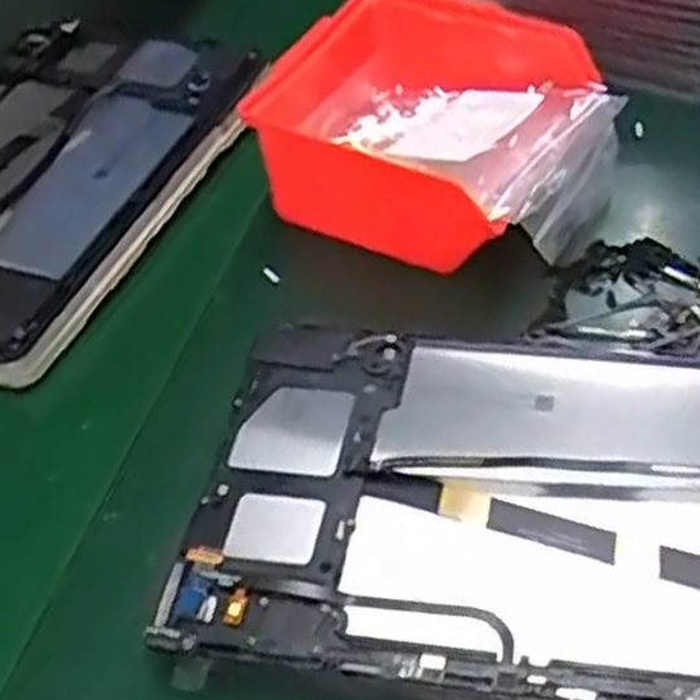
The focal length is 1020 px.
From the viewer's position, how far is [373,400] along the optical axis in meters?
0.401

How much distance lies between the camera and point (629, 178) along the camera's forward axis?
49.1 centimetres

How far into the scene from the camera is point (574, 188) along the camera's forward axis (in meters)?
0.465

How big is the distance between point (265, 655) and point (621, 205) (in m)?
0.278

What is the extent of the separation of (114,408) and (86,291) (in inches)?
2.63

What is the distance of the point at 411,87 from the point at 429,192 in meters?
0.134

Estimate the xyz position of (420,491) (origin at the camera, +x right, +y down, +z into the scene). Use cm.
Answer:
(2.6, 5.2, 37.3)

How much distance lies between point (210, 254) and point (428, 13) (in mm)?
162

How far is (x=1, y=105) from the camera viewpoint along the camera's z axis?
58.7 centimetres

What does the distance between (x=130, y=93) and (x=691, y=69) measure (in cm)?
29.8

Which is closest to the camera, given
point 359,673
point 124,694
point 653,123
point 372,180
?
point 359,673

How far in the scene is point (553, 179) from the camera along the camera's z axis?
0.445 meters

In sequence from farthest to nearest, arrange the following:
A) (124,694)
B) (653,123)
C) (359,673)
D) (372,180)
(653,123), (372,180), (124,694), (359,673)

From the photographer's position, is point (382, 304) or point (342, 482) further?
point (382, 304)

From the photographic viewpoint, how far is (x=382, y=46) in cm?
54.2

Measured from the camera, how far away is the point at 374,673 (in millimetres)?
326

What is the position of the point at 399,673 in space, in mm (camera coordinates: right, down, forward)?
(16, 104, 325)

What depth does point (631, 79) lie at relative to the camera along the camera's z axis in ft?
1.816

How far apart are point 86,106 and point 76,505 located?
0.248 meters

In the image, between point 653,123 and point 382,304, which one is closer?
point 382,304

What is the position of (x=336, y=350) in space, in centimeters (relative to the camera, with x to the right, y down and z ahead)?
(-0.5, 0.0, 41.9)

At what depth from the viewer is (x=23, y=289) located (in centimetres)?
48.2

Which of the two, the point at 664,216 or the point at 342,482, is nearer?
the point at 342,482
